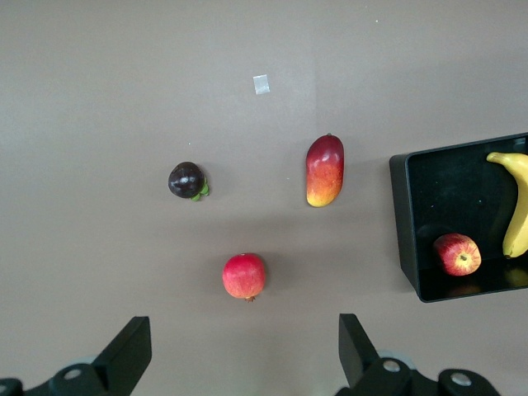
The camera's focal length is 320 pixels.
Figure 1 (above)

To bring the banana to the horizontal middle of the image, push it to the left.
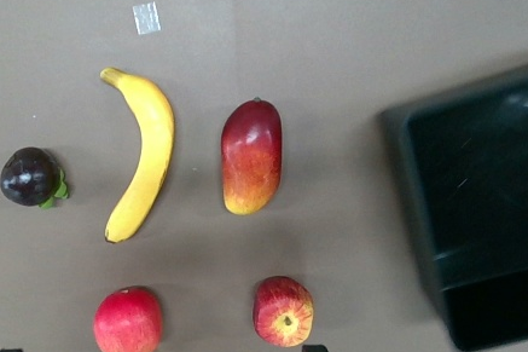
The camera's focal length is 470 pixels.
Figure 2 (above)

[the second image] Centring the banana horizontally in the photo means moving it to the right.
